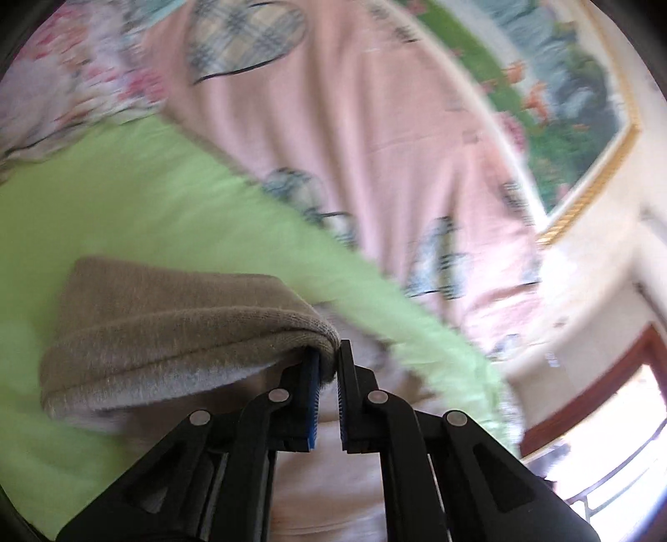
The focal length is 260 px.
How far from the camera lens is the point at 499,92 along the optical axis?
0.48 meters

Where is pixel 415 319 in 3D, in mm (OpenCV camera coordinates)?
(195, 87, 547)

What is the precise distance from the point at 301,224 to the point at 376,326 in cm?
21.4

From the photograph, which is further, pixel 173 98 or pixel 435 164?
pixel 435 164

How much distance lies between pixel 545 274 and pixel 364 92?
3.015 feet

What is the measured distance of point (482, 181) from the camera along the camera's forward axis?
1.409 ft

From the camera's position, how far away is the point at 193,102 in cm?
27.5

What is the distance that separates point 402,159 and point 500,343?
743 mm

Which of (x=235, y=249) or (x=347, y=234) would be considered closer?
(x=235, y=249)

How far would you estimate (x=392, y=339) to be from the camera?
0.46 meters

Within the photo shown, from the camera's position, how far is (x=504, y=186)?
52.5cm

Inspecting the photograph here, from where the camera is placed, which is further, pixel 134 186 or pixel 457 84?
pixel 457 84

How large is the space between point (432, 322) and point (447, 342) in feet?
0.28

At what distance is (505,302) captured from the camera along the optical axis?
2.192 feet

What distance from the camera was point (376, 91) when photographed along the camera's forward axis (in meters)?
0.29

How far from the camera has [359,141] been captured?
34.1cm

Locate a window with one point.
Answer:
(605, 438)

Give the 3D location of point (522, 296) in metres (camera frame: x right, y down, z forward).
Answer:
(0.645, 0.054, 0.679)
